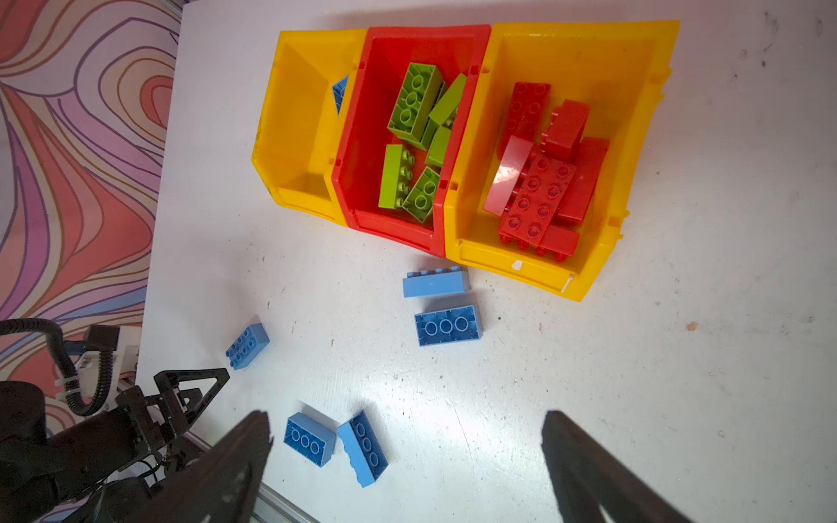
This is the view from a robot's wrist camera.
In the gripper's forward direction, the gap from the tips to the light blue lego at column 440, row 282 measures 7 inches.
The yellow bin at column 603, row 64 lies roughly 11 inches from the fingertips.
Relative to the end effector, the light blue lego at column 440, row 282 falls on the right.
